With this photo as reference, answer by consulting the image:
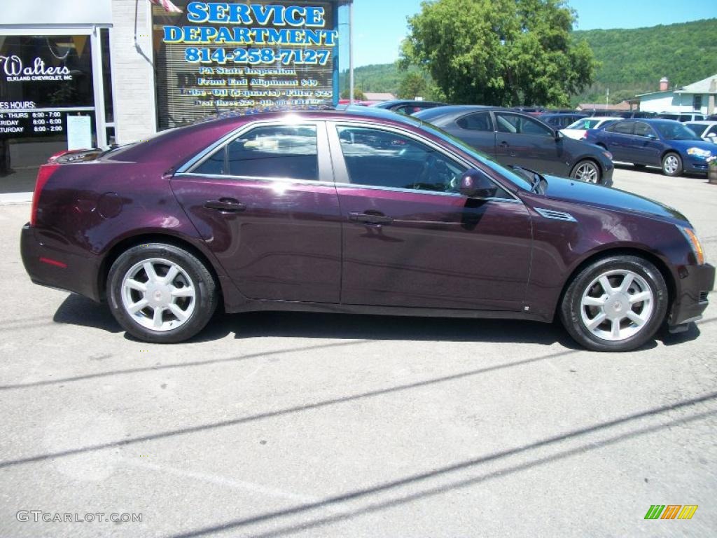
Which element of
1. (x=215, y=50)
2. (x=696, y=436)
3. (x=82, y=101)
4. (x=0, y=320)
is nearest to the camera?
(x=696, y=436)

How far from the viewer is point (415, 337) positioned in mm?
5180

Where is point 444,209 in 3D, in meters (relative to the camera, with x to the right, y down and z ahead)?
(0.58, -0.40, 4.71)

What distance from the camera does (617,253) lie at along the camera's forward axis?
4836mm

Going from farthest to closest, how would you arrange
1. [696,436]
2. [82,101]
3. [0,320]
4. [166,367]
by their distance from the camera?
[82,101]
[0,320]
[166,367]
[696,436]

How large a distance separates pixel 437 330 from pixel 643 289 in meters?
1.49

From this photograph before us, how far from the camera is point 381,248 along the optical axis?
472 cm

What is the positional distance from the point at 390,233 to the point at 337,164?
0.61 metres

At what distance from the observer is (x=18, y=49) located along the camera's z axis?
10055 mm

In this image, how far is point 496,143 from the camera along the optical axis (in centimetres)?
1218

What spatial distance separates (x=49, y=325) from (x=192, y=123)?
1.87 m

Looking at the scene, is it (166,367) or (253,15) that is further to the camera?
(253,15)

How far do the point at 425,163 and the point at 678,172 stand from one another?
14947 millimetres

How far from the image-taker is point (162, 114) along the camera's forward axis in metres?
12.4

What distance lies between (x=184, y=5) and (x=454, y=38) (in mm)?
33563

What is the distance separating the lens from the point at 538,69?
43.5 meters

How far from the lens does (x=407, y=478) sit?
332cm

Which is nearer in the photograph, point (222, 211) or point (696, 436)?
point (696, 436)

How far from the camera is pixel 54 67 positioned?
10219 millimetres

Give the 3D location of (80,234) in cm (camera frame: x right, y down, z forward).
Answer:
(-192, -24, 483)

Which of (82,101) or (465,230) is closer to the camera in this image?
(465,230)

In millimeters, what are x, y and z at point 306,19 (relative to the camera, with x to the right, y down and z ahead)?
(-946, -4513, 12625)

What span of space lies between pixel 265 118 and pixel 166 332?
166 centimetres
